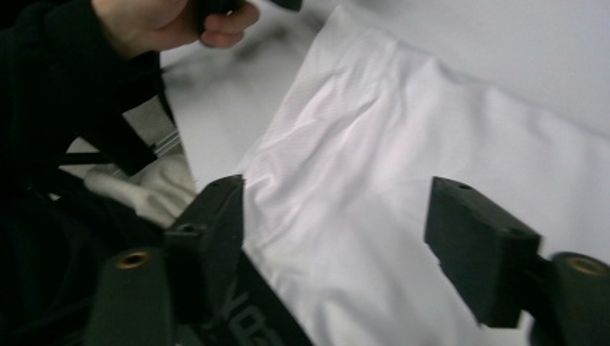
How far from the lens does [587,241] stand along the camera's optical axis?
137mm

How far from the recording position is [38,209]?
309 mm

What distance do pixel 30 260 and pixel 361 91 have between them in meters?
0.297

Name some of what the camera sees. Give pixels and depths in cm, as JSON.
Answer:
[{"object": "white cloth", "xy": [403, 143], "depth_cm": 19.3}]

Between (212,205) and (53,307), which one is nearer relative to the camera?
(212,205)

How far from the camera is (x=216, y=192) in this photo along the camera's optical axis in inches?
3.38

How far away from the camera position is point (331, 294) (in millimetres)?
171

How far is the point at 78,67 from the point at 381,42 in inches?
10.26

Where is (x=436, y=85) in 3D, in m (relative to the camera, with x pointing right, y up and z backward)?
(0.080, 0.052, -0.188)

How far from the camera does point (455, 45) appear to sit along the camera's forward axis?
0.216 meters

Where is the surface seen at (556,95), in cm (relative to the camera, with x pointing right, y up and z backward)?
(14.1, 4.3, -17.4)

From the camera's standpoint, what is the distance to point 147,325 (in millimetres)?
49

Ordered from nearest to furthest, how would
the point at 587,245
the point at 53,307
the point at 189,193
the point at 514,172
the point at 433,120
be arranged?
the point at 587,245 < the point at 514,172 < the point at 433,120 < the point at 53,307 < the point at 189,193

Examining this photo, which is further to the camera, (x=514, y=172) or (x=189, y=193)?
(x=189, y=193)

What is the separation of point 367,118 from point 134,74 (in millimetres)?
233

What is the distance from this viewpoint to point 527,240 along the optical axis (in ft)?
0.208

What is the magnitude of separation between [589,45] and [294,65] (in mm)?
199

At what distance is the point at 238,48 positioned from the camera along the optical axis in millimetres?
324
